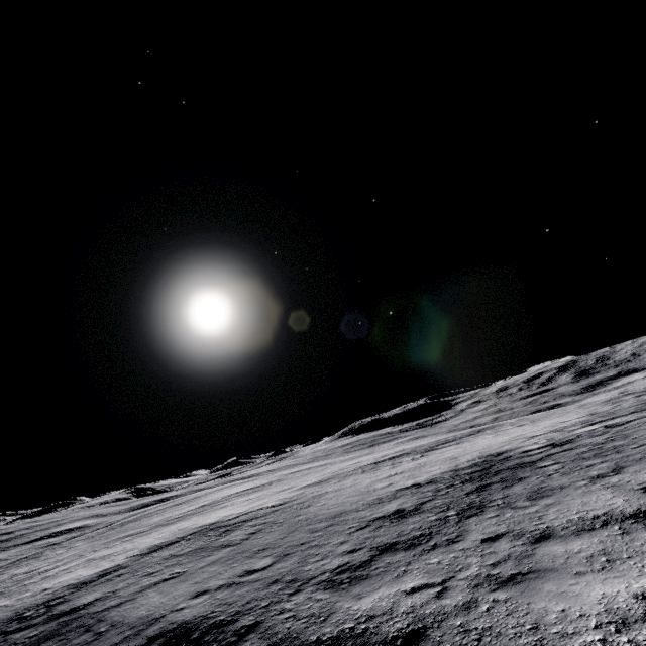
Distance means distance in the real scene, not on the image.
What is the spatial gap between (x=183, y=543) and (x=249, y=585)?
38.2ft

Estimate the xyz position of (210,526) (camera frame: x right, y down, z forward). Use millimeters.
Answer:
(-7470, 13499, 21438)

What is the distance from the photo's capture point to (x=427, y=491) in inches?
548

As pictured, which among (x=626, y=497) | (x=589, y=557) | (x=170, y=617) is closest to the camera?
(x=589, y=557)

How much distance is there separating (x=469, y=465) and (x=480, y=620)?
11991 millimetres

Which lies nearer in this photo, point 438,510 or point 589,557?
point 589,557

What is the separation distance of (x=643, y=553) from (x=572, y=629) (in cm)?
236

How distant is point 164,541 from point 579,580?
23.9 metres

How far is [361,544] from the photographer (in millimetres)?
10336

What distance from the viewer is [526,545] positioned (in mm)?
7211

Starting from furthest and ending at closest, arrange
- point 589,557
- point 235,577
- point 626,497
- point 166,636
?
point 235,577, point 166,636, point 626,497, point 589,557

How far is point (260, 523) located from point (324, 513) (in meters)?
4.40

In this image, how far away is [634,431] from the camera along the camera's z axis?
1348 cm

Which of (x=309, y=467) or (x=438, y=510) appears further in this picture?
(x=309, y=467)

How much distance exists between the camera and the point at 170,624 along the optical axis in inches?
357

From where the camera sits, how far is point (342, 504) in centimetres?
1625

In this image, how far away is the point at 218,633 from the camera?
7812 millimetres

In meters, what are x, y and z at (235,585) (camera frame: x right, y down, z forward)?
(-2.77, 8.33, 10.23)

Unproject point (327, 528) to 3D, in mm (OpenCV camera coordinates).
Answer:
(185, 8352, 13133)

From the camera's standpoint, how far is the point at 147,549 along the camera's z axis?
799 inches

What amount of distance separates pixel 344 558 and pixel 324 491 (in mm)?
12740

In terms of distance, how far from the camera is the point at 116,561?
1961 centimetres

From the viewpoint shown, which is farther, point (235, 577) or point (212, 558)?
point (212, 558)
